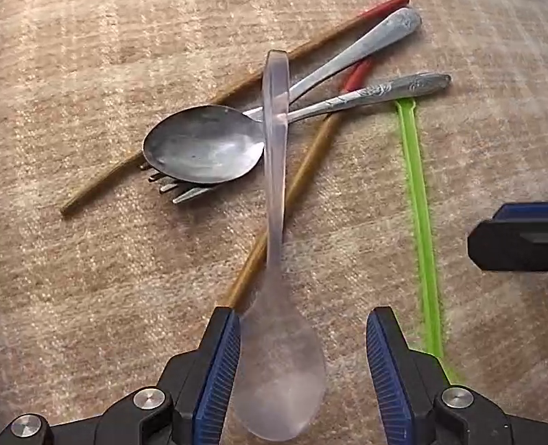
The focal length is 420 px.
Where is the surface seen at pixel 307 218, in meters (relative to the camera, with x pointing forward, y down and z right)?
(0.168, -0.002, 0.013)

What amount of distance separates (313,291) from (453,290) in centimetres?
6.5

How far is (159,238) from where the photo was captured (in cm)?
15.2

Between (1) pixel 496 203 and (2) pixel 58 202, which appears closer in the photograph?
(2) pixel 58 202

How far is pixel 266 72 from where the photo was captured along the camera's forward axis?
18.0 cm

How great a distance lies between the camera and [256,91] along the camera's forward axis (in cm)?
18.1

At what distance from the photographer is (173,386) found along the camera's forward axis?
0.086 metres

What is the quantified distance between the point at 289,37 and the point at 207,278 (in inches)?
4.88

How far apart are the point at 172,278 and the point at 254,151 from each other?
6.0 centimetres

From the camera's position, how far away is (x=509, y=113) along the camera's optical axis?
0.700ft

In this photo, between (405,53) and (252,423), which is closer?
(252,423)

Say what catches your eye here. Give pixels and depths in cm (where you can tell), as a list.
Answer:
- metal spoon (205, 148): 15.6 cm
- clear plastic spoon (278, 358)
- metal fork (380, 90): 18.9 cm
- plaid cloth (92, 27): 17.2 cm

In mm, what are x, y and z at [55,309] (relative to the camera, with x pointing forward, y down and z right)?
(134, 31, -78)

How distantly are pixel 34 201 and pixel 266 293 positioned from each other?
0.096 m

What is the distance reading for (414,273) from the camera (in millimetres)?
170

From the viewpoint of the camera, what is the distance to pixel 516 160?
203 mm

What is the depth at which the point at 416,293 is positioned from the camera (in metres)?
0.167

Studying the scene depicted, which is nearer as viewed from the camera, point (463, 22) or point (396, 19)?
point (396, 19)
